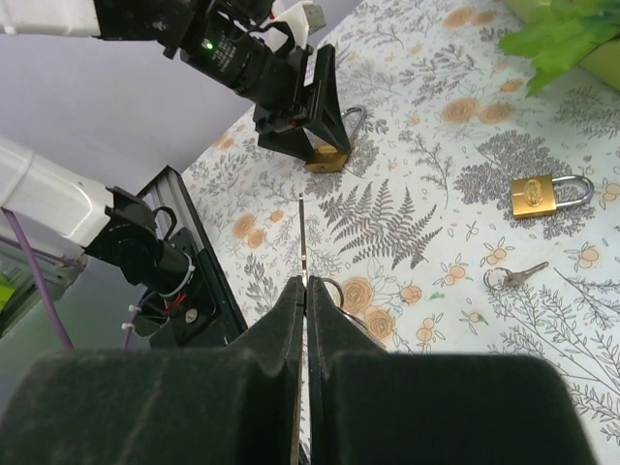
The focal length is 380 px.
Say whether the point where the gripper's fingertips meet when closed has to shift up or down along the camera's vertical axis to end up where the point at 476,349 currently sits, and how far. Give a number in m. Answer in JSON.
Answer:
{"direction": "down", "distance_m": 0.066}

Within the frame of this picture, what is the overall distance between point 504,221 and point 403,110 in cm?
20.9

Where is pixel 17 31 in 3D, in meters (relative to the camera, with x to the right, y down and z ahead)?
(-0.231, -0.162, 0.298)

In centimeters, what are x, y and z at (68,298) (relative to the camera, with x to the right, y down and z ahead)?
(-45.4, 11.6, 70.7)

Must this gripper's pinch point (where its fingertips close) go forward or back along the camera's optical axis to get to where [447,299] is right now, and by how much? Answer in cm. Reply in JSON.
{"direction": "forward", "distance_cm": 16.8}

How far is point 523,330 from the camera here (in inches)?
10.82

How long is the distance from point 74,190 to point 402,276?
34.1 cm

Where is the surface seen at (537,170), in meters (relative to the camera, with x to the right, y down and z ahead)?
(0.200, -0.058, 0.333)

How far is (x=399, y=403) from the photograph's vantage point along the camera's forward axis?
3.1cm

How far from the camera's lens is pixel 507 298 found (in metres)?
0.293

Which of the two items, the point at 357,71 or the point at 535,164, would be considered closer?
the point at 535,164

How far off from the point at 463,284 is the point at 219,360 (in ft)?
1.034

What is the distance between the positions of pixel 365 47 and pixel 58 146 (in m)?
0.544

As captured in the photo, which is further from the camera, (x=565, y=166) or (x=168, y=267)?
(x=168, y=267)

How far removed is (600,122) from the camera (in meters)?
0.326

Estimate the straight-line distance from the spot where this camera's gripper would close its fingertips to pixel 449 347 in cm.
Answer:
19.5

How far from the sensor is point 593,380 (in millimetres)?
239

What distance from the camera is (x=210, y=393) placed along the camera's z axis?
3.2 centimetres

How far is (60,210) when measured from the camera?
38.8 cm

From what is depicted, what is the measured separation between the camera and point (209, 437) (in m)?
0.030

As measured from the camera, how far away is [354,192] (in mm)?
442

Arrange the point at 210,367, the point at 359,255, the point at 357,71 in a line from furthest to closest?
the point at 357,71, the point at 359,255, the point at 210,367

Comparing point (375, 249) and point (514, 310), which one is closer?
point (514, 310)

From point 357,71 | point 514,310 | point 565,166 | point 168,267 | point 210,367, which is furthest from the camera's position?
point 357,71

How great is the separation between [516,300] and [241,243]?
13.08 inches

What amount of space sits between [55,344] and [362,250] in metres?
0.571

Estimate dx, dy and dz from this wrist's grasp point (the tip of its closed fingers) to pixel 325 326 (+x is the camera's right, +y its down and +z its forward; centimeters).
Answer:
(0.5, 0.3, -5.6)
